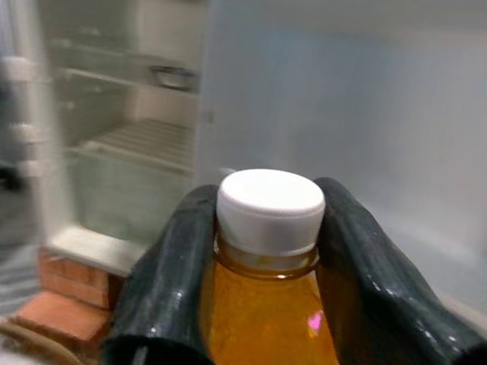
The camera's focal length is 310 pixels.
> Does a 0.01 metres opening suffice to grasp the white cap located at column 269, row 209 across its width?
No
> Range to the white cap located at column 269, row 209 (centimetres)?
7.0 centimetres
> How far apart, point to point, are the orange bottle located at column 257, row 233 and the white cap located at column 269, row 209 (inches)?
0.3 inches
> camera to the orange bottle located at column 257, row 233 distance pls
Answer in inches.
2.8 inches
